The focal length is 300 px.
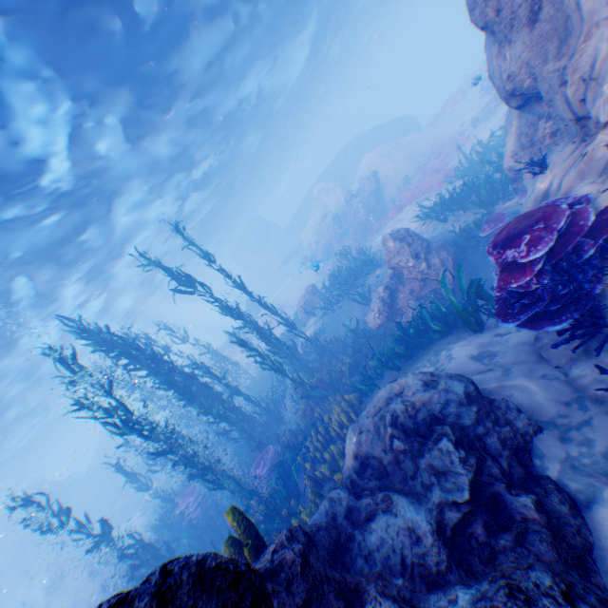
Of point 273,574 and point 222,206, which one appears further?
point 222,206

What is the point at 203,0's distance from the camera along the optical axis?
11625mm

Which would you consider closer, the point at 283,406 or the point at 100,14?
the point at 100,14

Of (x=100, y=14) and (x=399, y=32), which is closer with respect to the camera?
(x=100, y=14)

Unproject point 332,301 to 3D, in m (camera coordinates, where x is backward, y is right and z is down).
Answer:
(-15.45, 1.42, -0.12)

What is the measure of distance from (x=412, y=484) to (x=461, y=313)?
377 centimetres

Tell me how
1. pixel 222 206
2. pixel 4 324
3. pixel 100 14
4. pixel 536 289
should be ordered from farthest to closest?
pixel 222 206, pixel 4 324, pixel 100 14, pixel 536 289

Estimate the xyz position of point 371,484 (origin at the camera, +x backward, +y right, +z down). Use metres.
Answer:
(-4.18, 0.93, 2.48)

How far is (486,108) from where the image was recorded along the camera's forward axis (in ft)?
58.6

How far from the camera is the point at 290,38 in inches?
785

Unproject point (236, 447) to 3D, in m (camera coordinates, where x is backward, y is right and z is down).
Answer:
(-11.84, -2.64, 5.60)

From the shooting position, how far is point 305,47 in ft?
76.0

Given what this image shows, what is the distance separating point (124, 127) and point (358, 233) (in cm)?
1443

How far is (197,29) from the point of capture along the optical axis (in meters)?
12.4

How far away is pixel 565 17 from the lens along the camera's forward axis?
464 cm

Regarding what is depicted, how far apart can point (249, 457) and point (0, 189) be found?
12.4m

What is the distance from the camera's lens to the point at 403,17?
4859 cm

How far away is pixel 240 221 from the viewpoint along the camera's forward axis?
49.3 m

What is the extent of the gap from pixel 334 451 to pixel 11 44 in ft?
41.1

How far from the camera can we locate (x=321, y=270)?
80.6 feet

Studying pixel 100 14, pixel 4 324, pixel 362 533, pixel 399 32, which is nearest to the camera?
pixel 362 533

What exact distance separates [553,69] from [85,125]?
535 inches

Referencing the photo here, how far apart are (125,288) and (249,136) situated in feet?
54.3
